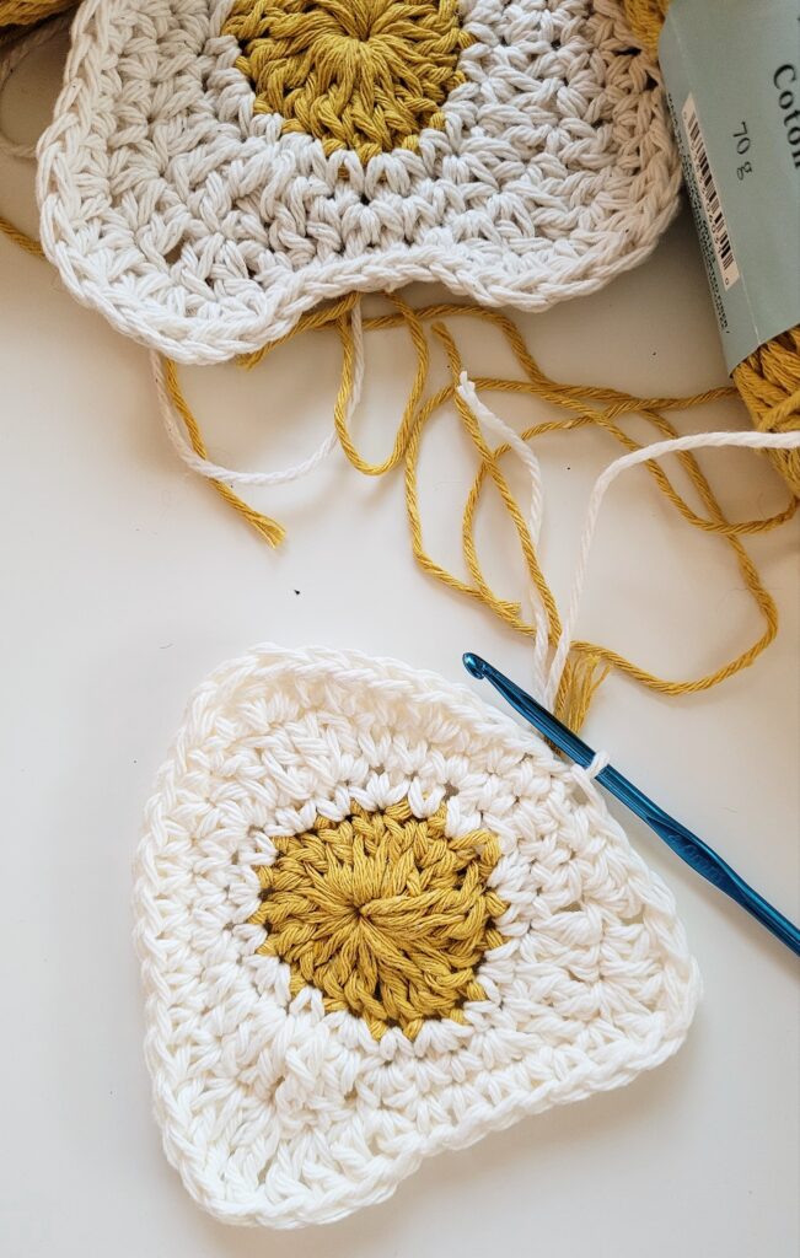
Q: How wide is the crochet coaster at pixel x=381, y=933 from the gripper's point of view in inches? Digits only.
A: 4.5
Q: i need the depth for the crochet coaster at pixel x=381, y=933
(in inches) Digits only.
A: 13.1
